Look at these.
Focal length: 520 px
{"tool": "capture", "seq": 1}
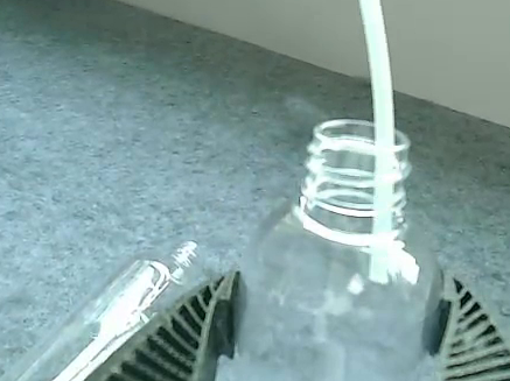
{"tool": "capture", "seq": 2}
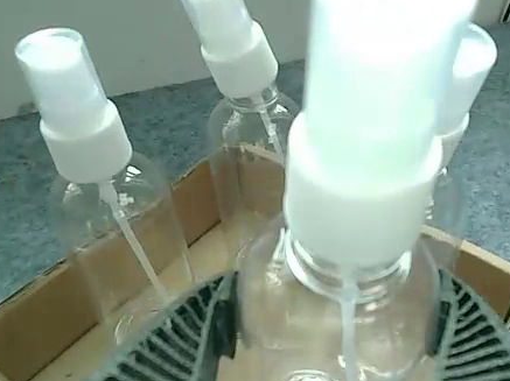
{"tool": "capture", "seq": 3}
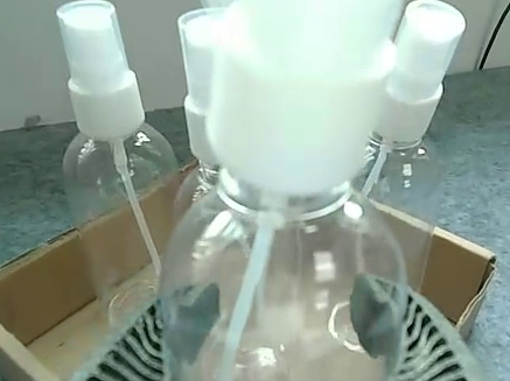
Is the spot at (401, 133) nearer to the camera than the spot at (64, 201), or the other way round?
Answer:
The spot at (401, 133)
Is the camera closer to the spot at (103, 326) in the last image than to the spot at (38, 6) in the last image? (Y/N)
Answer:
Y
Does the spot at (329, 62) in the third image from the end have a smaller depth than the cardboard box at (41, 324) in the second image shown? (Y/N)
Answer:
N
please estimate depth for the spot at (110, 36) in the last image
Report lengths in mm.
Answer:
170 millimeters
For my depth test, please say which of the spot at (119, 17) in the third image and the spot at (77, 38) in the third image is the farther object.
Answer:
The spot at (119, 17) in the third image
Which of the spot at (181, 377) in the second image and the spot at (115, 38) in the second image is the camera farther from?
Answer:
The spot at (115, 38) in the second image
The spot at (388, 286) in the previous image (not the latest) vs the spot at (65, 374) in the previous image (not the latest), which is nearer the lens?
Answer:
The spot at (388, 286) in the previous image (not the latest)
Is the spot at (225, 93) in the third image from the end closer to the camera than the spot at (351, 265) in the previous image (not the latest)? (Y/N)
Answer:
N
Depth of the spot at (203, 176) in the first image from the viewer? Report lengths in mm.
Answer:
358 millimeters
